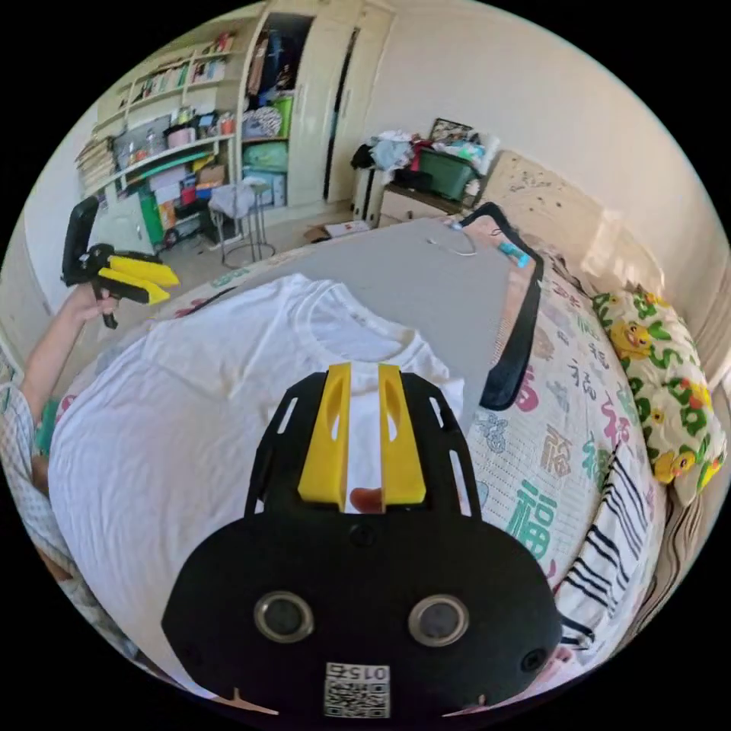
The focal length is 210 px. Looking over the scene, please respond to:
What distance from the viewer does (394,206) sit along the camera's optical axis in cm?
127.4

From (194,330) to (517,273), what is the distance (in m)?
0.999

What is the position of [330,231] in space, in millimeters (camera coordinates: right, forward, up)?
(-240, 1303, 964)

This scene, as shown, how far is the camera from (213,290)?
1.157ft

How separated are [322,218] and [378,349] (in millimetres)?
2298

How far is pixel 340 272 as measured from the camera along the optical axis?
0.414m

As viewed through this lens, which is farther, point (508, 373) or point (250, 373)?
point (508, 373)

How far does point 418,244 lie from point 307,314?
0.483 m

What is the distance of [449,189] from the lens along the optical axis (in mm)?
1139

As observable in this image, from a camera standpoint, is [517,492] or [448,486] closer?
[448,486]

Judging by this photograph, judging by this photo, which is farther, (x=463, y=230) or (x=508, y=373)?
(x=463, y=230)

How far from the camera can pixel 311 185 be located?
1.596m

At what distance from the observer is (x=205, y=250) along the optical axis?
1.356 m

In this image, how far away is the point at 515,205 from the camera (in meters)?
1.037

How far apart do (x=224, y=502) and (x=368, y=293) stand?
0.384m

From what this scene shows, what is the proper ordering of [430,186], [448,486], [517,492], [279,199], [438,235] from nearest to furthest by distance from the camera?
[448,486]
[517,492]
[438,235]
[430,186]
[279,199]

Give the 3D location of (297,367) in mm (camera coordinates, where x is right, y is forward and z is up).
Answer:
(-87, 266, 4)

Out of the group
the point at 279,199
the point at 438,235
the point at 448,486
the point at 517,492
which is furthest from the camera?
the point at 279,199

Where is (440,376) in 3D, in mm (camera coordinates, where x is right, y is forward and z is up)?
(101, 277, -8)

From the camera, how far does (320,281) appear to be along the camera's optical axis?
0.367m

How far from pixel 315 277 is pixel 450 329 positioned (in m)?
0.275

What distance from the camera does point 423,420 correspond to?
0.271 ft

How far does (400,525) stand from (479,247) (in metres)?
0.988
